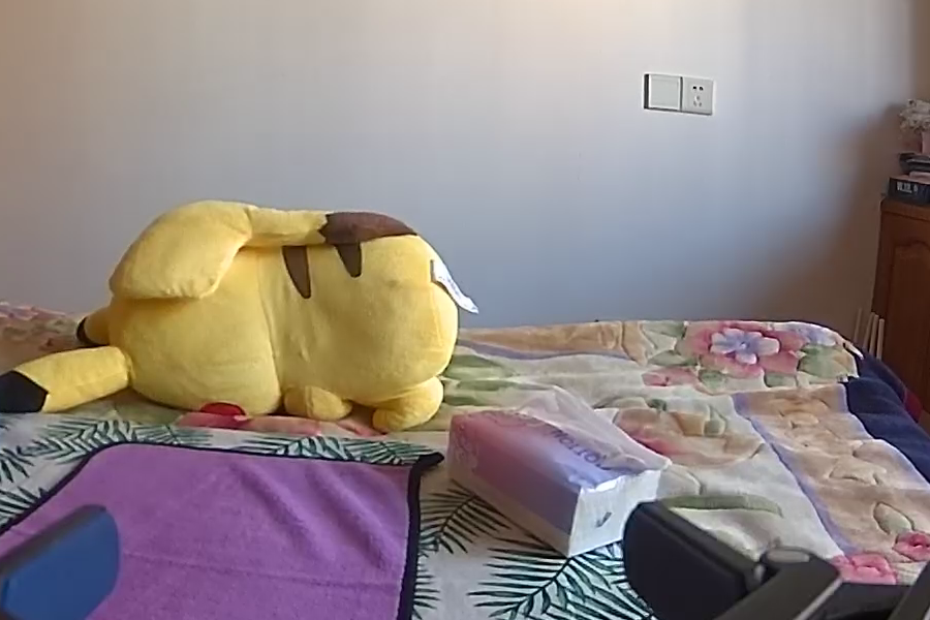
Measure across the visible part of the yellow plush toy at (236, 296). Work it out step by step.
Physical span ≈ 21.0 cm
Edges: (231, 403), (241, 204)
Span in the image = √((241 - 231)² + (403 - 204)²) = 199 px
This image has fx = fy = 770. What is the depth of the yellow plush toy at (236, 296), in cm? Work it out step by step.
Depth = focal length · physical span / span in the image = 770 · 21.0 / 199 = 81.3 cm
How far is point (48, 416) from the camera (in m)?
0.70
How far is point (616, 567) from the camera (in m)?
0.48
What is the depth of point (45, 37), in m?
1.73
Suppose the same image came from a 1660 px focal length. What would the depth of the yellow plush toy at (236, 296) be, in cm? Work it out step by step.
Depth = focal length · physical span / span in the image = 1660 · 21.0 / 199 = 175.2 cm
